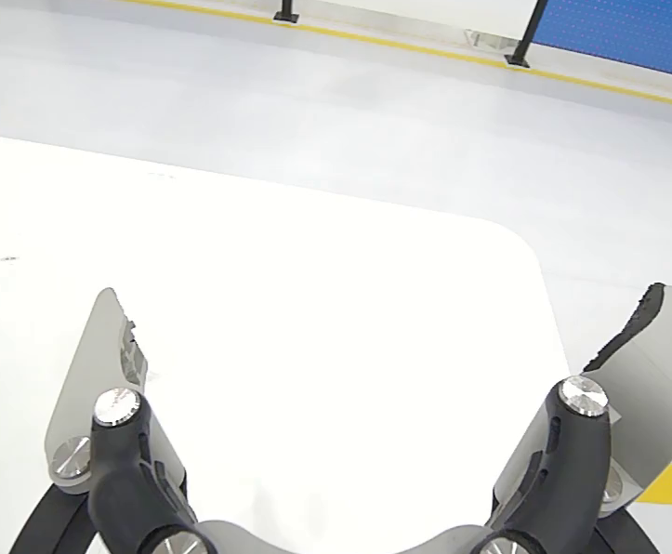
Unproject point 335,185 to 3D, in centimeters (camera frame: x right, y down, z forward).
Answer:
(-2.5, -27.8, 137.7)

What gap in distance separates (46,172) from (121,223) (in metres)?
0.106

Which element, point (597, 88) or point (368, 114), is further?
point (597, 88)

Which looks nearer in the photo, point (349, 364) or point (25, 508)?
point (25, 508)

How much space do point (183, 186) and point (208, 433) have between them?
9.58 inches

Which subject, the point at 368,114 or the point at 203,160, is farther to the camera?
the point at 368,114

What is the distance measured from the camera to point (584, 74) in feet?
6.727

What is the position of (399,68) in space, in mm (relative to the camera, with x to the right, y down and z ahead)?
(253, -929, 1948)

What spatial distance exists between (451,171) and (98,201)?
4.181ft

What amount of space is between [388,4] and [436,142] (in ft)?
2.597

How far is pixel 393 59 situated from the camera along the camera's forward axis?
1998 millimetres

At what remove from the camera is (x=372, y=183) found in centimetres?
140.3

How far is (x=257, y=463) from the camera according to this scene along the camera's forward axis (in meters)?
0.266

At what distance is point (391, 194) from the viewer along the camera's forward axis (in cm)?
137.9

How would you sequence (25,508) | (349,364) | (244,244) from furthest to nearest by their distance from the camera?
(244,244) > (349,364) > (25,508)

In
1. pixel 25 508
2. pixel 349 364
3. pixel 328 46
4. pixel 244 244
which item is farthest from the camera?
pixel 328 46

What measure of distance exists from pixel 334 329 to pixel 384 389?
0.194 ft

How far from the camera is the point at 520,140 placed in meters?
1.689

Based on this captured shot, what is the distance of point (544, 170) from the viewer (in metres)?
1.574

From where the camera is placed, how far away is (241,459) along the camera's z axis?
267 millimetres

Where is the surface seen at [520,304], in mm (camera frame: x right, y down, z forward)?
(151, 25, 371)

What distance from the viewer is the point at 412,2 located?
1877 millimetres
